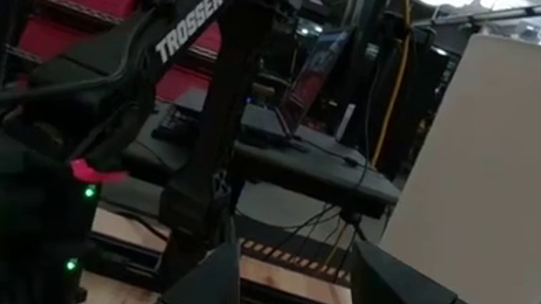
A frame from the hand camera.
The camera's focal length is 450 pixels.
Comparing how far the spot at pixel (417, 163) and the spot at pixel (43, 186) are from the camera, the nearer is the spot at pixel (43, 186).
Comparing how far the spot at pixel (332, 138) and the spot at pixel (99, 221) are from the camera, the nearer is the spot at pixel (99, 221).
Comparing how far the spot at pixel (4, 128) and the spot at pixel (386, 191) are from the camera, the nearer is the spot at pixel (4, 128).
